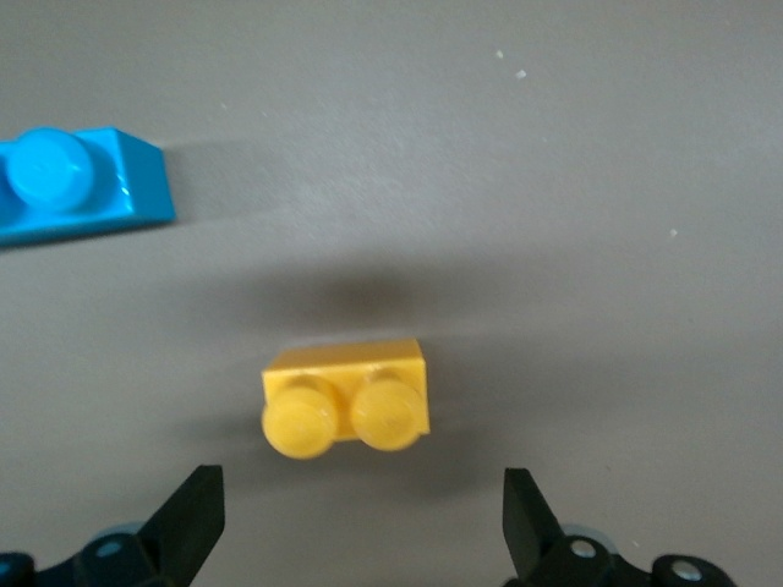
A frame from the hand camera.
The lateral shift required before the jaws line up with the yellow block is 1 cm to the left.
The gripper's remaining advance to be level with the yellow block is 2 cm.
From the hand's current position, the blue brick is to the left.
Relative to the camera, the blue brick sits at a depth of 15 cm.
